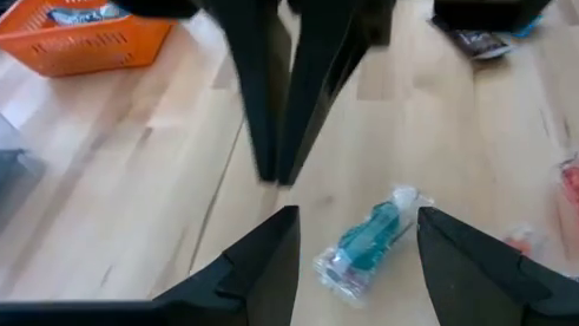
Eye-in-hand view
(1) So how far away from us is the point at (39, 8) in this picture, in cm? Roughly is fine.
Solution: ~43cm
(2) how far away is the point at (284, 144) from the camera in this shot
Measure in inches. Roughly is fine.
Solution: ~5in
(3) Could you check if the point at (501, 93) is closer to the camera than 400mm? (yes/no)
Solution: yes
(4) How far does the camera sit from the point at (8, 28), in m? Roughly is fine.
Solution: ~0.39m
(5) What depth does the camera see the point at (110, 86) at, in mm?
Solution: ~379mm
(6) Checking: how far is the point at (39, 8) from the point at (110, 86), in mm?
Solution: ~141mm
